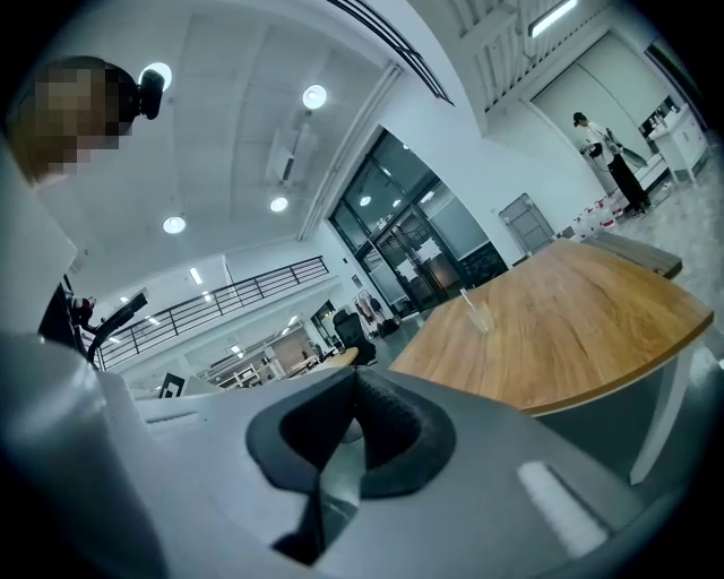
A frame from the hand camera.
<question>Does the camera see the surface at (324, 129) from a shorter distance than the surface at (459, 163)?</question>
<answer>no</answer>
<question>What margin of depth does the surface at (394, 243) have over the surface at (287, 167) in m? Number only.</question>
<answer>1.2</answer>
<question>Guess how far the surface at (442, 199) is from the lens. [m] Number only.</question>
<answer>3.1</answer>
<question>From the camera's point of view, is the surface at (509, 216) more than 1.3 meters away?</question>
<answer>yes</answer>
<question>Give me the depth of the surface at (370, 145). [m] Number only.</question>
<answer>3.6</answer>
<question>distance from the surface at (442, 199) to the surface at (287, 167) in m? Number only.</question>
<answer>3.4</answer>
